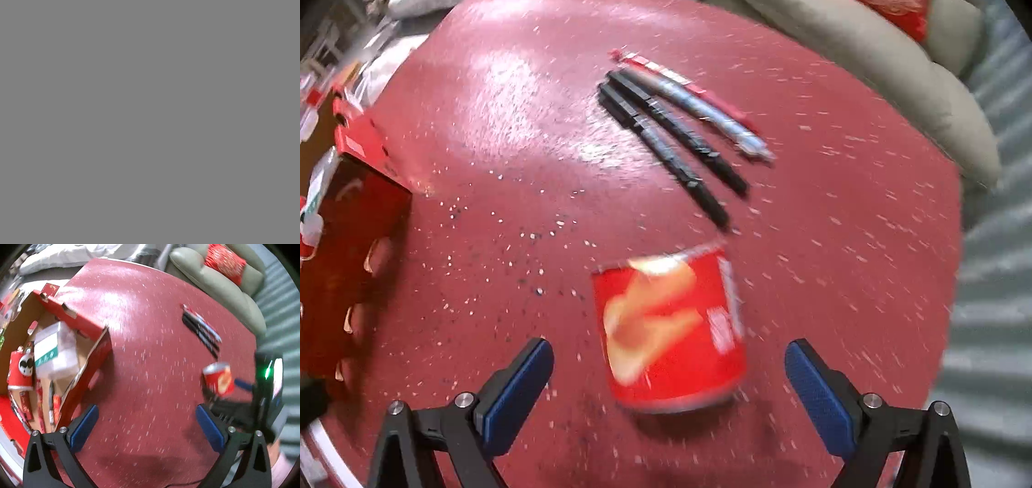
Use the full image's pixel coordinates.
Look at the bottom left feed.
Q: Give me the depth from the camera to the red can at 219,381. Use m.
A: 0.189 m.
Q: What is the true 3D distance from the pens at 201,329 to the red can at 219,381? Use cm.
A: 13.4 cm.
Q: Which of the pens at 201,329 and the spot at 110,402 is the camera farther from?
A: The pens at 201,329.
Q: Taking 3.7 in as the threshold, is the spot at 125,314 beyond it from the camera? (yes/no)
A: Yes.
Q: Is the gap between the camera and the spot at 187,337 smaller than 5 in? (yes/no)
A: No.
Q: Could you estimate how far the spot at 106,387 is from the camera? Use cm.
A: 19.5 cm.
